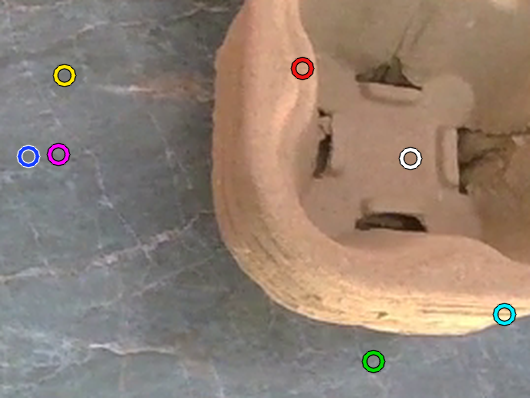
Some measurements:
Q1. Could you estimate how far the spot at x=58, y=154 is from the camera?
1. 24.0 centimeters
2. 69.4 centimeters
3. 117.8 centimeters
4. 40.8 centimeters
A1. 1. 24.0 centimeters

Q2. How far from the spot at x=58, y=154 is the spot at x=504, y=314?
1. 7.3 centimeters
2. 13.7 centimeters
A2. 2. 13.7 centimeters

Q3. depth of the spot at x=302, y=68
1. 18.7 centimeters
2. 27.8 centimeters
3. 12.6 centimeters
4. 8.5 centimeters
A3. 1. 18.7 centimeters

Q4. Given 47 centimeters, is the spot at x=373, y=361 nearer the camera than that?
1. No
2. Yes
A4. 2. Yes

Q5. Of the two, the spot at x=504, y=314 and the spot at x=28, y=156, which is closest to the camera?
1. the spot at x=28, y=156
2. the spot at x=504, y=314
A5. 2. the spot at x=504, y=314

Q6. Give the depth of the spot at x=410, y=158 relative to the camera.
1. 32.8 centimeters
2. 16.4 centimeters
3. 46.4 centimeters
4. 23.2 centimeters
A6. 4. 23.2 centimeters

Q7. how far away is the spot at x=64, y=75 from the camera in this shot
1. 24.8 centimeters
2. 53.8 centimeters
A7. 1. 24.8 centimeters

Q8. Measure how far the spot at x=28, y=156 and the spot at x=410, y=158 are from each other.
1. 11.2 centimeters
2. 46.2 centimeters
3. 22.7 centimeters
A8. 1. 11.2 centimeters

